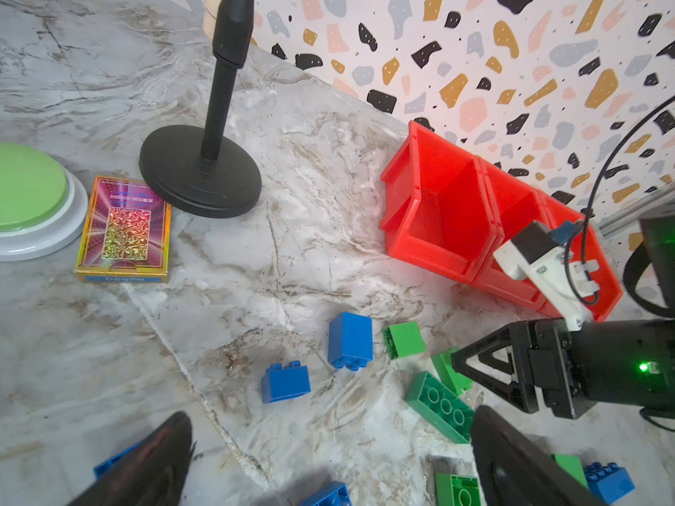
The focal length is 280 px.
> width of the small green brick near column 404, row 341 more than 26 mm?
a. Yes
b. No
a.
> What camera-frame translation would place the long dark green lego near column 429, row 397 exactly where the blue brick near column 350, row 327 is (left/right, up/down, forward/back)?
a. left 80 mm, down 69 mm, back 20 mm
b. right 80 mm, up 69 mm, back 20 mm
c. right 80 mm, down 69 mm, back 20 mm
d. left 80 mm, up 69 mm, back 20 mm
d.
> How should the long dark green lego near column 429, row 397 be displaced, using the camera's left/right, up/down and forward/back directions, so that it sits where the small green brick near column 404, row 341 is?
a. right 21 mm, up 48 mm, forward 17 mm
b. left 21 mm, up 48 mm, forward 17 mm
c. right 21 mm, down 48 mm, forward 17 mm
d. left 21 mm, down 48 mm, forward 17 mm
b.
